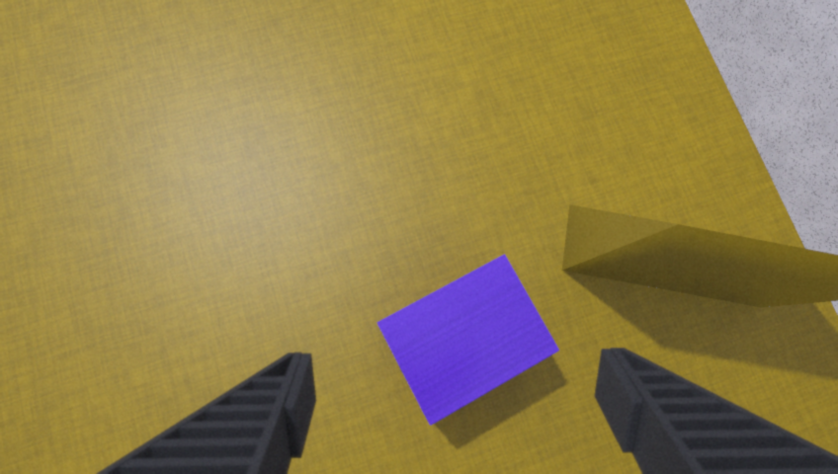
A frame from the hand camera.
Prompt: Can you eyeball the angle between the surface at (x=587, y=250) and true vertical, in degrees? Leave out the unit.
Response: 0

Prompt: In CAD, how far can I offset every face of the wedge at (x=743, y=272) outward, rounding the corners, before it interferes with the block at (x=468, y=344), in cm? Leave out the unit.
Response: 4.6

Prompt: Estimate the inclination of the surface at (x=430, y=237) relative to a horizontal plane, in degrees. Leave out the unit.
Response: 0

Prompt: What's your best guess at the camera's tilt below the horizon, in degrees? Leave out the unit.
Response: 78

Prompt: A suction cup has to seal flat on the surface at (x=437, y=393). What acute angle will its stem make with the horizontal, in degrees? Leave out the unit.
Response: 90

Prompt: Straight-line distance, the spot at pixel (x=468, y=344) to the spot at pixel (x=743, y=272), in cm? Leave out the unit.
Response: 14.8

